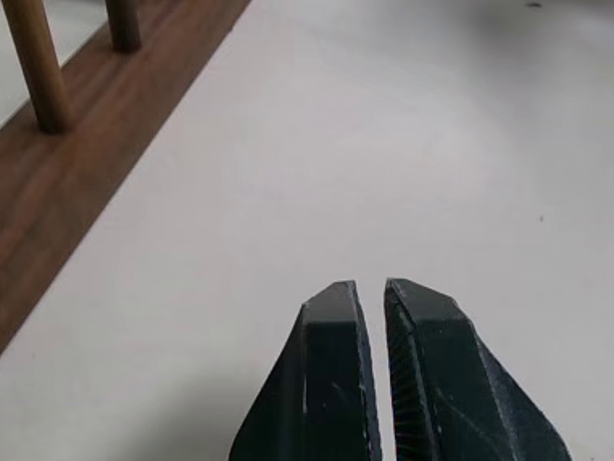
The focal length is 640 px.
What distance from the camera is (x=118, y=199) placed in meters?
0.171

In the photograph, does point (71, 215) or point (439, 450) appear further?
point (71, 215)

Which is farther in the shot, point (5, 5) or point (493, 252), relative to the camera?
point (493, 252)

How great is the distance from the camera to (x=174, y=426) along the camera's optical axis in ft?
0.420

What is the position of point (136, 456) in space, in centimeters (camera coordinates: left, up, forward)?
(3.4, -4.5, 12.3)

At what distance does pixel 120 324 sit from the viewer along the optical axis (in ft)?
0.472

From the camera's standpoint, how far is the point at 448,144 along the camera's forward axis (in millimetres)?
194

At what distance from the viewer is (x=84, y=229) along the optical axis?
6.24 inches

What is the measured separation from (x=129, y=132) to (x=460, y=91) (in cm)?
10.9

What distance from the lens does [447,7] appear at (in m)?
0.250

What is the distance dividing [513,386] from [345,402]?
0.021 m

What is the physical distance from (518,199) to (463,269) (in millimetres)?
33

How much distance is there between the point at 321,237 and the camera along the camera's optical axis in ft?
0.543

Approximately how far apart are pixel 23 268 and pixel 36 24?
51 mm

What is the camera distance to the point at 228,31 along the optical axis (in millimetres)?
227

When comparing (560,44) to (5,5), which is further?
(560,44)

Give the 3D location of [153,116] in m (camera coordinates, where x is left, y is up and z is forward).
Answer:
(0.044, 0.033, 0.184)

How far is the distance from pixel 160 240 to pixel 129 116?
0.035 meters

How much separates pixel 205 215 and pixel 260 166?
0.024 meters

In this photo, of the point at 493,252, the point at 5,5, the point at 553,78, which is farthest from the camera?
the point at 553,78

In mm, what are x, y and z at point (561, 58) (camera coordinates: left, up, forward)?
(-92, 62, 230)

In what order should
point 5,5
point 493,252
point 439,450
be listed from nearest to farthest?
point 439,450
point 5,5
point 493,252

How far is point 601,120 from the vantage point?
8.14 inches
